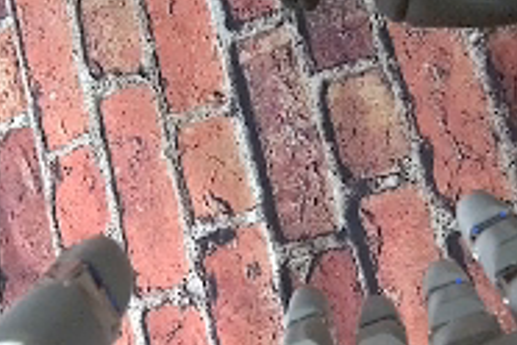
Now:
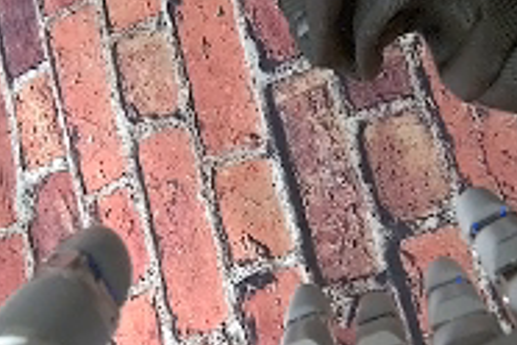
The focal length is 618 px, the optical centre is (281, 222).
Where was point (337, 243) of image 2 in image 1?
[298, 201]
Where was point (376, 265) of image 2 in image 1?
[336, 223]
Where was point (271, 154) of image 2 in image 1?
[234, 112]
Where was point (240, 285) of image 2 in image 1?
[201, 241]
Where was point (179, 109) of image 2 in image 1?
[143, 67]
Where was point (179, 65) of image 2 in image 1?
[144, 22]
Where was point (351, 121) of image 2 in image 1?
[315, 79]
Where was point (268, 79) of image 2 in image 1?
[232, 37]
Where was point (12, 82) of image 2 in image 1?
out of view
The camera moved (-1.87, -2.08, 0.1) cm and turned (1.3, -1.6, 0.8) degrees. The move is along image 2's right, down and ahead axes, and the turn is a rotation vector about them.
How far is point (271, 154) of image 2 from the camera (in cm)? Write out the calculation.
Match in image 1: (234, 112)
Lens distortion: small, but non-square pixels can throw off triangulation
Depth by eye: about 55.5 cm
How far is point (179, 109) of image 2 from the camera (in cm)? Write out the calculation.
Match in image 1: (143, 67)
Lens distortion: small, but non-square pixels can throw off triangulation
Depth by eye: about 58.9 cm
